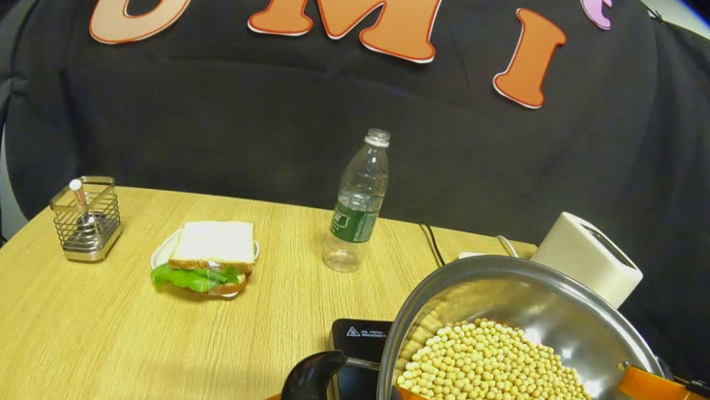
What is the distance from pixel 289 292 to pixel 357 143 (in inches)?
14.45

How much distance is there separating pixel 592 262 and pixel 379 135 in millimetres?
422

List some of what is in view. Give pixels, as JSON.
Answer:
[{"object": "cooktop", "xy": [364, 335]}]

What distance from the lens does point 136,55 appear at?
443 mm

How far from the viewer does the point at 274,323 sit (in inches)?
12.27

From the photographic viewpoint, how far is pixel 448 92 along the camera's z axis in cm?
57.5

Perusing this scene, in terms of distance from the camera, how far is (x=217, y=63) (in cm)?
49.3

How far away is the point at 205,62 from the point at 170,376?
0.574 metres

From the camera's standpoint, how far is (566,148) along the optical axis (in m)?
0.656

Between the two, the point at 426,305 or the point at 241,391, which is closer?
the point at 426,305

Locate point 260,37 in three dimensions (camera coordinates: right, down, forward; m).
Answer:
(-0.164, -0.352, 0.481)

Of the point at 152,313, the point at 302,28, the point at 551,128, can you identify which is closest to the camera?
the point at 152,313

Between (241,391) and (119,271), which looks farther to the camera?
(119,271)

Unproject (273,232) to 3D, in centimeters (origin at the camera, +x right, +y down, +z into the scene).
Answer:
(-13.5, 5.9, 49.6)

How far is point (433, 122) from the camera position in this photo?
0.606m

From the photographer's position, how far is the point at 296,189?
643 millimetres

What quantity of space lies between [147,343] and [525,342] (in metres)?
0.370

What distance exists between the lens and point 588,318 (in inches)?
7.81
